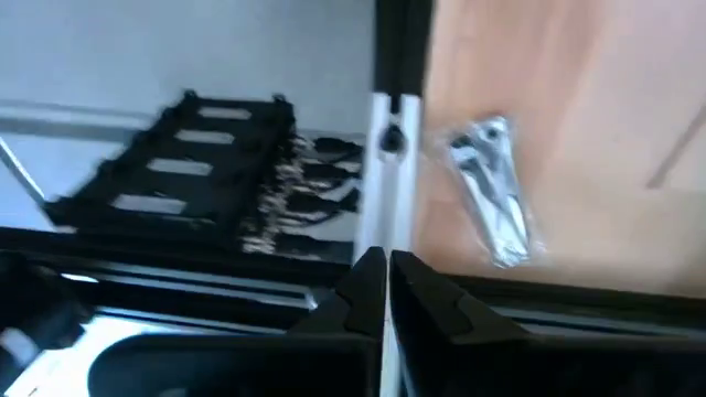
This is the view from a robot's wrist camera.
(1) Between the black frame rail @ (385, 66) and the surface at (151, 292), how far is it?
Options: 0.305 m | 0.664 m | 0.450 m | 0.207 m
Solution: 0.207 m
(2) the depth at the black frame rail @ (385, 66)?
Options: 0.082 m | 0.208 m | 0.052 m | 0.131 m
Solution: 0.131 m
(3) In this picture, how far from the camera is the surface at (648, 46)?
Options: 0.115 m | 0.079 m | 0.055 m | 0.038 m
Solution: 0.115 m
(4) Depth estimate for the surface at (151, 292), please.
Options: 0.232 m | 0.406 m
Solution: 0.232 m
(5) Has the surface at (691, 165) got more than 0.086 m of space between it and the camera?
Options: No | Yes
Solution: Yes
